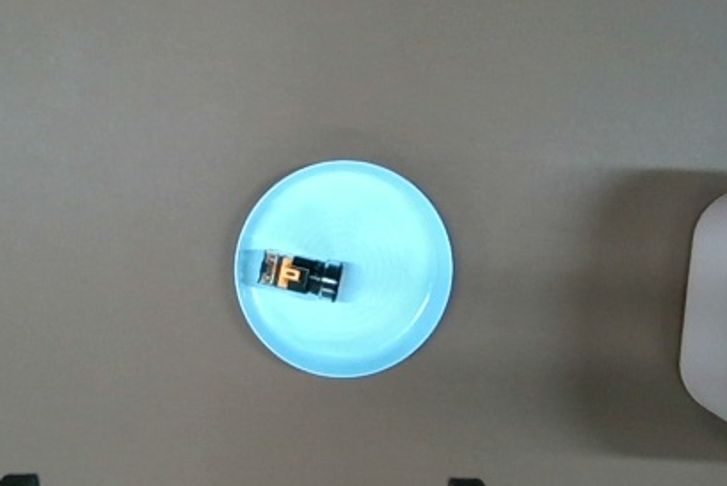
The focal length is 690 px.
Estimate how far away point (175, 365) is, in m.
0.615
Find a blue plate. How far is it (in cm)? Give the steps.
Location: (354, 212)
Endpoints: (235, 268), (452, 268)
Apparent size = 452 - 235 = 217 px
Real size ≈ 18.6 cm
Depth = focal length · real size / apparent size = 690 · 18.6 / 217 = 59.1 cm
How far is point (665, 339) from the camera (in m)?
0.612
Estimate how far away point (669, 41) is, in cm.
59.1
